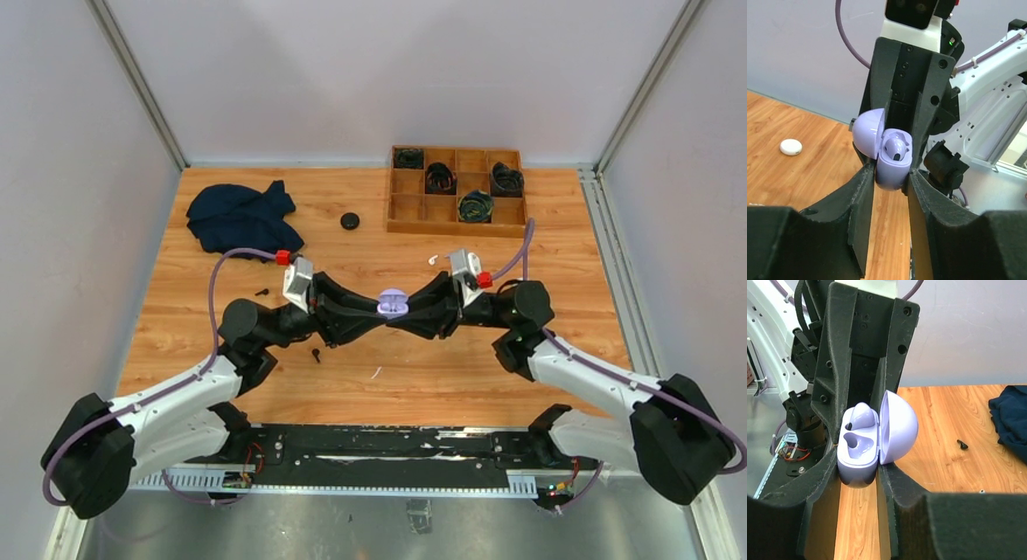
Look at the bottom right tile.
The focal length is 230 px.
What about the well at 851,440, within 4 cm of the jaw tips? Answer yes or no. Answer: Yes
